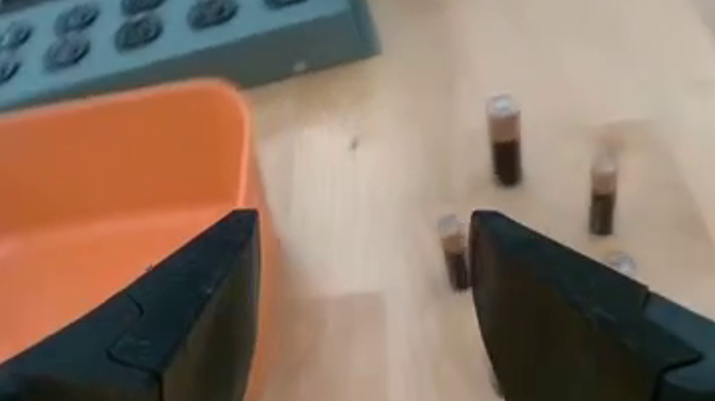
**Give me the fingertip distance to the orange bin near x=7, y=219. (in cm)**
Roughly 30.6 centimeters

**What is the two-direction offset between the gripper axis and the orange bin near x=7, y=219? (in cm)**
Left by 18.2 centimeters / down by 11.4 centimeters

